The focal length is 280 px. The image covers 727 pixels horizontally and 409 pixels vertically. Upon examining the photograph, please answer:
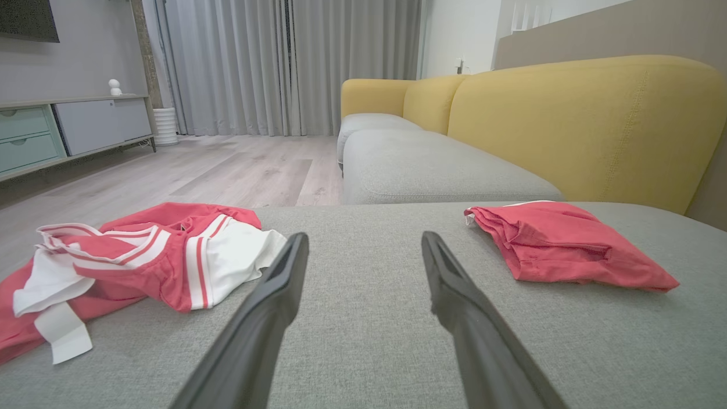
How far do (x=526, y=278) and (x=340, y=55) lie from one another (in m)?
3.74

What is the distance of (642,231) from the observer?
0.41m

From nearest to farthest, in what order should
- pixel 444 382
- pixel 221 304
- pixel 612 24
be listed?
pixel 444 382 < pixel 221 304 < pixel 612 24

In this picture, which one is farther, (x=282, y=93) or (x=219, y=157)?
(x=282, y=93)

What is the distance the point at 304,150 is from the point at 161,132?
1.43m

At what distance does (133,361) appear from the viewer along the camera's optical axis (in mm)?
199

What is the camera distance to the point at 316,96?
11.884 ft

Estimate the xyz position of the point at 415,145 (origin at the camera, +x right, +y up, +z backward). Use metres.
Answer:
(0.199, 0.226, -1.106)

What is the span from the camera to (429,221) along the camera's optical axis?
0.42m

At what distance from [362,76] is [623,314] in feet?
12.32

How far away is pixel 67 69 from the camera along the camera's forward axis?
81.04 inches

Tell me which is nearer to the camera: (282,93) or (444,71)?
(444,71)

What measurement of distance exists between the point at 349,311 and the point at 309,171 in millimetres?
1963

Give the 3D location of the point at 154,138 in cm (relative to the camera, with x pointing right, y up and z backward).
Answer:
(-196.6, 62.2, -265.1)

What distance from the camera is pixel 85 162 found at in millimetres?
2195

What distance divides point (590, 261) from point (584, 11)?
1813 millimetres

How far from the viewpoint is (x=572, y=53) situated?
1187 millimetres

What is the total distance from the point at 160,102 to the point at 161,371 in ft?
11.51

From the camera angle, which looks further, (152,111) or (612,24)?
(152,111)

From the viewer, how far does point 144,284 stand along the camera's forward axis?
0.22 m

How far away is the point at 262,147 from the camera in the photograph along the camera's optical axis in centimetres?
291.7

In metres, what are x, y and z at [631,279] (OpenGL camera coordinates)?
(0.255, -0.071, -0.258)

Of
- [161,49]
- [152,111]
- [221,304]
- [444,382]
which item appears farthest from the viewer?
[161,49]
